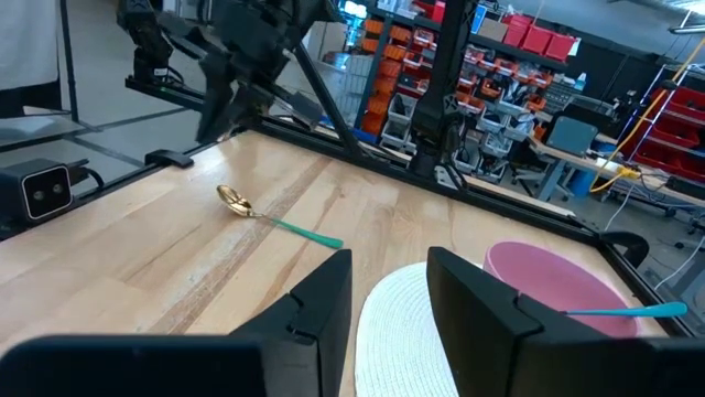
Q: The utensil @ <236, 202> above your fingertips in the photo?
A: yes
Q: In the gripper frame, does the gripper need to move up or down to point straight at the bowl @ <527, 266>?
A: down
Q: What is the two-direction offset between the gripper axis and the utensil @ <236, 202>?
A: 156 millimeters to the left and 100 millimeters down
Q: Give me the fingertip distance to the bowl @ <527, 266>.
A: 379 millimeters
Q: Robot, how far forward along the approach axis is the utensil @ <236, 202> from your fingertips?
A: 312 millimeters
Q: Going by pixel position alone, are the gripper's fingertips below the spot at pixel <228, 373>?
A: no
